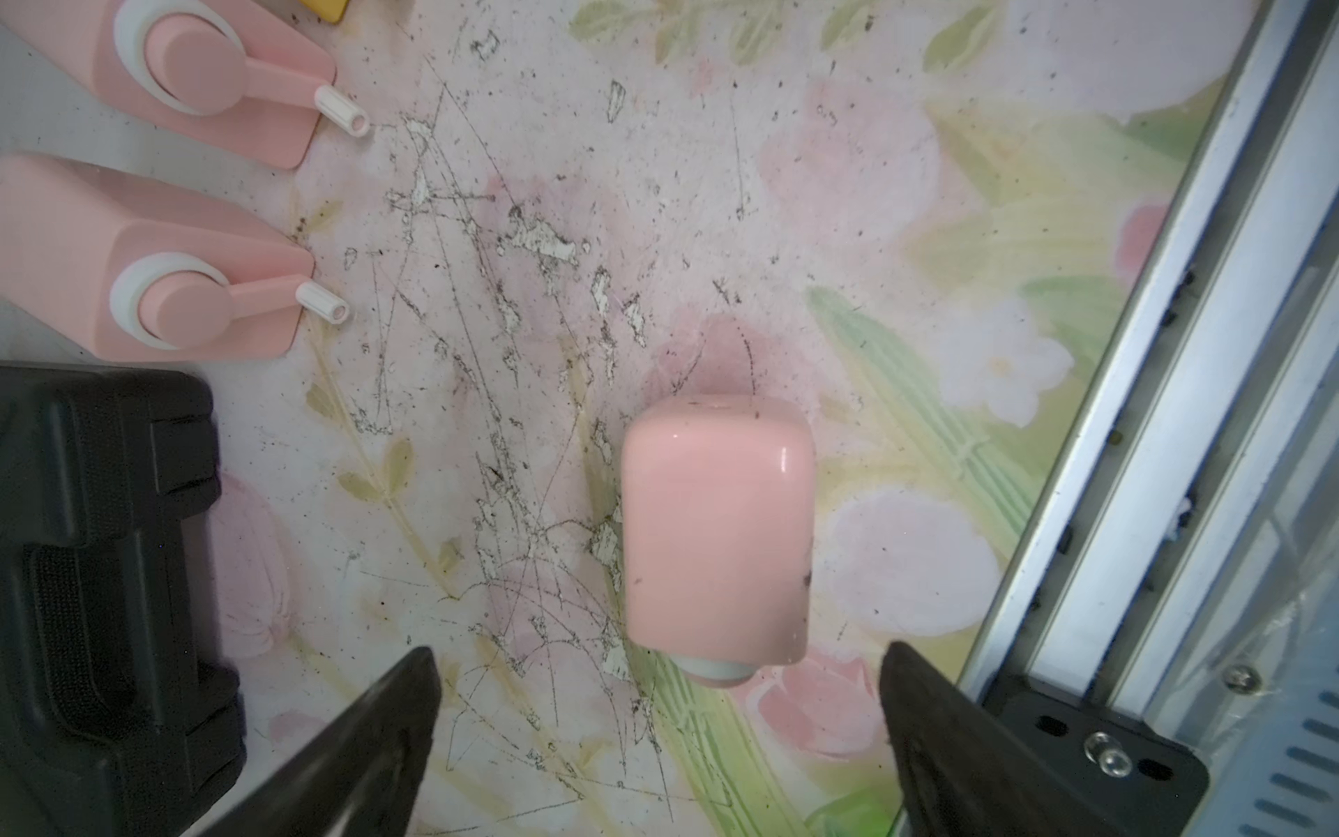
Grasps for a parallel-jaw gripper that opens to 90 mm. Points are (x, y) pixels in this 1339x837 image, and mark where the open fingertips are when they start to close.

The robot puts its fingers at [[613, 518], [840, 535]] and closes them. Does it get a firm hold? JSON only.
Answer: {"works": true}

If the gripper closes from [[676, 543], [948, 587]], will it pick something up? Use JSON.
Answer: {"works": false, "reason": "finger_hits_object"}

